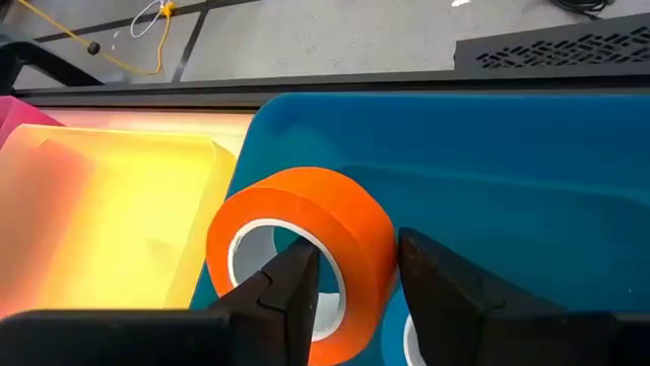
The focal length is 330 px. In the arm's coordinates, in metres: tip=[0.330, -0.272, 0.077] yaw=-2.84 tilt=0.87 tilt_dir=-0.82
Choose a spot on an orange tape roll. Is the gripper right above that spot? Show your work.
Orange tape roll: at (355, 242)
Spot straight below the gripper: (358, 241)
Gap right in the image ≈ 0.008 m
Gap up in the image ≈ -0.006 m
Image right, in the arm's axes = (cos(yaw), sin(yaw)) = (cos(-2.84), sin(-2.84)) = (-0.955, -0.297)
Image up, in the arm's axes = (-sin(yaw), cos(yaw)) = (0.297, -0.955)
Move = gap right × image right + gap up × image up = 0.008 × (-0.955, -0.297) + (-0.006) × (0.297, -0.955) = (-0.009, 0.003) m
Goal = tip + move = (0.330, -0.272) + (-0.009, 0.003) = (0.321, -0.269) m
Distance to move = √((-0.009)² + 0.003²) = 0.009 m
Lined up (within 0.02 m)? 0.009 < 0.02, so yes
